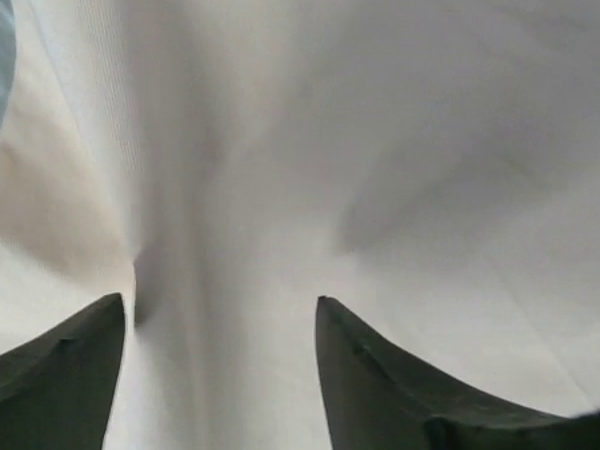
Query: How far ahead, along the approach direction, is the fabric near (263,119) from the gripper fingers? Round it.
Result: Around 5 cm to go.
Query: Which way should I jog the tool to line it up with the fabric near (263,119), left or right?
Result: Right for the fabric near (263,119).
